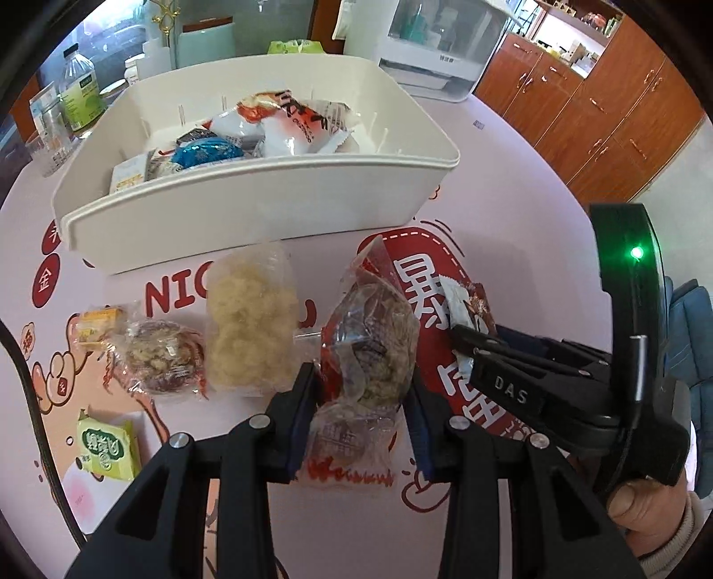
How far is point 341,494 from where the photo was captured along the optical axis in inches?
5.83

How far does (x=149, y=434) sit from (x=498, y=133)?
68.3 centimetres

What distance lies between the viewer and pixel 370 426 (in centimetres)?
10.2

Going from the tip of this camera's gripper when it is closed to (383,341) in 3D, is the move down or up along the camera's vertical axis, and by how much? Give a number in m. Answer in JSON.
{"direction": "up", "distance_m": 0.021}

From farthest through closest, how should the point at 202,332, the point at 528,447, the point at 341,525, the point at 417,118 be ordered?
the point at 417,118 > the point at 202,332 > the point at 341,525 > the point at 528,447

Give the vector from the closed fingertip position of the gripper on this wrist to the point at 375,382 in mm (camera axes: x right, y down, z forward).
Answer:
(8, -5, -31)

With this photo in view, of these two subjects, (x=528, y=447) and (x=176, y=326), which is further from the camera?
(x=176, y=326)

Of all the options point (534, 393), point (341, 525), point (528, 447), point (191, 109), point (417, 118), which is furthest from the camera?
point (191, 109)

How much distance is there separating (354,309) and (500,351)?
9.0 cm

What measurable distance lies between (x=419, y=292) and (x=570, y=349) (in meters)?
0.129

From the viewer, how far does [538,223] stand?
0.318m

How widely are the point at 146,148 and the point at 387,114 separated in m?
0.299

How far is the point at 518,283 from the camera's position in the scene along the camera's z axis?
0.839 ft

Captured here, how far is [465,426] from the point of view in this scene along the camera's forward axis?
0.073 m

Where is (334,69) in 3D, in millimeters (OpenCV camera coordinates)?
(-26, -298, 257)

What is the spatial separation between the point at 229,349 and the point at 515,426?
228 millimetres

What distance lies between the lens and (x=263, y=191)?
0.152m

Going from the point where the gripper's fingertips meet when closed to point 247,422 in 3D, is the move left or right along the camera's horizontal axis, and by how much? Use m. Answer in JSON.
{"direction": "left", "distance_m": 0.033}

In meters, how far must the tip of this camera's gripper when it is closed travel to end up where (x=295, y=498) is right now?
0.100

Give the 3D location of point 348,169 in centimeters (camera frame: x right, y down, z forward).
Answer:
(-0.4, -8.1, 15.4)

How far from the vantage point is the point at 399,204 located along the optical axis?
0.209 meters

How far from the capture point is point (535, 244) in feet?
0.964

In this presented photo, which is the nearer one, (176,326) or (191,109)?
(176,326)

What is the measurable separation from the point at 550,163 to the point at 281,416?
203.8 centimetres

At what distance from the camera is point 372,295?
4.08 inches

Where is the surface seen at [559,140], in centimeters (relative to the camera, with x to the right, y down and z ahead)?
(131.5, -103.7, 116.0)

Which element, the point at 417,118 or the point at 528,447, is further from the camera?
the point at 417,118
